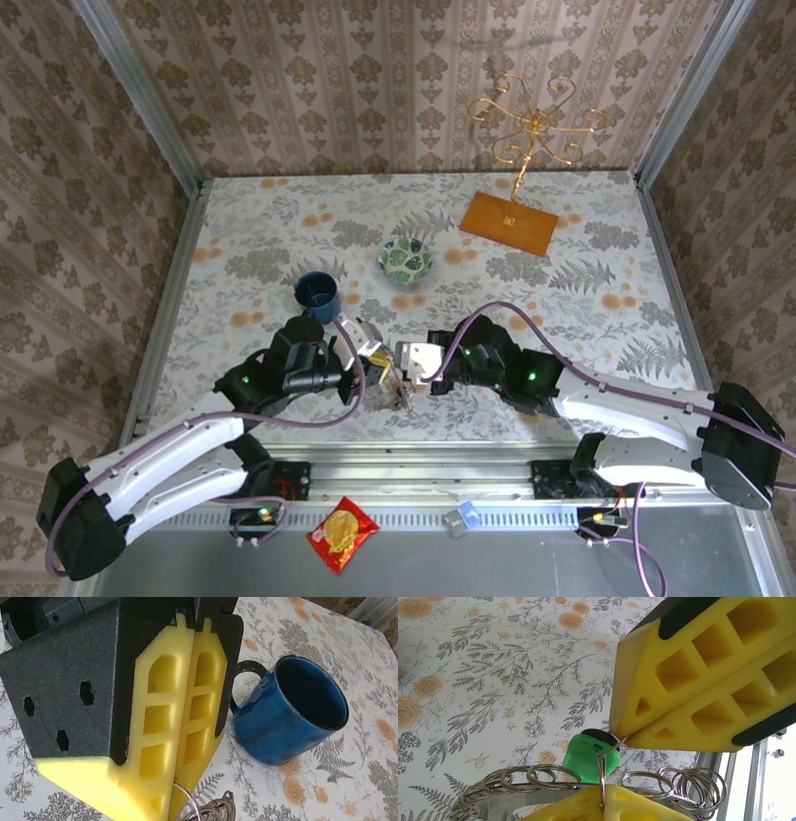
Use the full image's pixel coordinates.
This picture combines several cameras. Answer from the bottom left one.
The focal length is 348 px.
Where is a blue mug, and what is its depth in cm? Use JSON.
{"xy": [296, 711], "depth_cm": 30.2}
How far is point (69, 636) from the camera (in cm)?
8.0
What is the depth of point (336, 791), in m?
0.404
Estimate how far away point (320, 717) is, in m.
0.365
